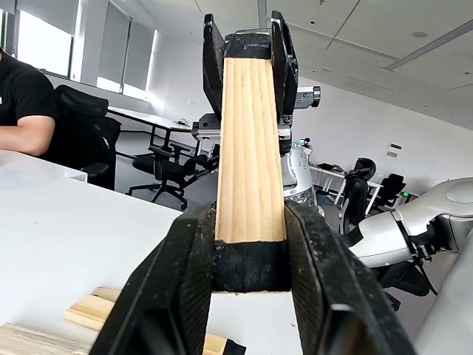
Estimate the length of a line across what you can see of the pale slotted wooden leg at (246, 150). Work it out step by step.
Physical size ≈ 2.8 cm
Edge pixels: (220, 150), (278, 150)
Size in the image = 278 − 220 = 58 px
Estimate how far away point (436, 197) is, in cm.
28.5
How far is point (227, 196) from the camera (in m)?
0.09
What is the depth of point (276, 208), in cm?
9.1
